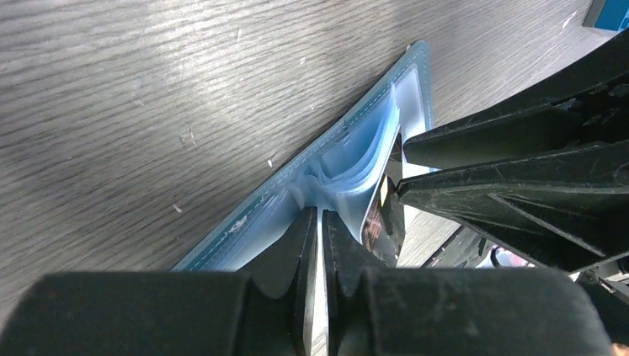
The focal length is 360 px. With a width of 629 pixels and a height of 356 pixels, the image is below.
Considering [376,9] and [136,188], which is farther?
[376,9]

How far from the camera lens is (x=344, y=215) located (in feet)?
0.471

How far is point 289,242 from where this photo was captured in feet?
0.345

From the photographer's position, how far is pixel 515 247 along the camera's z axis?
0.153 m

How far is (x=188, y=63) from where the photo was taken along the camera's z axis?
0.094 meters

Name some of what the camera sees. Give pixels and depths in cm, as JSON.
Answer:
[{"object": "card holder", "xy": [338, 149], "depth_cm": 14.0}]

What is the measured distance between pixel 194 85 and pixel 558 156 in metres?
0.119

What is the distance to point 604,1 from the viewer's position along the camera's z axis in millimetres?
314

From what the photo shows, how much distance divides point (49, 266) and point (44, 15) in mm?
59

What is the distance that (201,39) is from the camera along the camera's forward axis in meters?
0.093

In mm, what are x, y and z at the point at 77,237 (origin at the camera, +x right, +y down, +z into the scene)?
(-60, 15, 94)

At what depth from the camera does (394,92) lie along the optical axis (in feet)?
0.496

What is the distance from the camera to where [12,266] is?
86 millimetres

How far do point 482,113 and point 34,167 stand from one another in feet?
0.491

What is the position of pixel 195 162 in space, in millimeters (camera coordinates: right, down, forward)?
(-35, -5, 108)

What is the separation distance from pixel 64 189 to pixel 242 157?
4.9 centimetres

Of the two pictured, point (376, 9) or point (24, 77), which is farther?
point (376, 9)

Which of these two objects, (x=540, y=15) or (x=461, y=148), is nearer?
(x=461, y=148)
